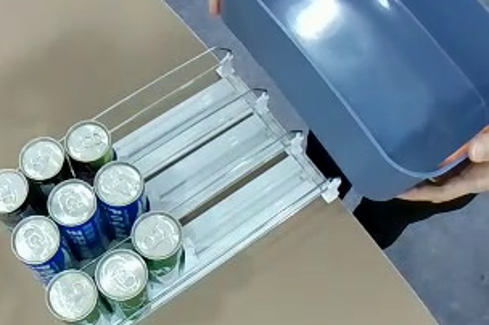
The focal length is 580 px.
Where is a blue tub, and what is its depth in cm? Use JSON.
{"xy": [365, 34], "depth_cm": 54.4}
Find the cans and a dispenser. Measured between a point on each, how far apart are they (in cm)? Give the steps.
Cans: at (81, 240), depth ~ 60.7 cm
Dispenser: at (222, 147), depth ~ 75.6 cm
Difference across the image ~ 20.3 cm
Depth difference = 75.6 - 60.7 = 14.9 cm
Total distance = sqrt(difference across the image**2 + depth difference**2) = sqrt(20.3**2 + 14.9**2) = 25.2 cm
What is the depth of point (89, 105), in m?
0.785
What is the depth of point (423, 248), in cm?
166.1
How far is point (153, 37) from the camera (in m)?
0.818
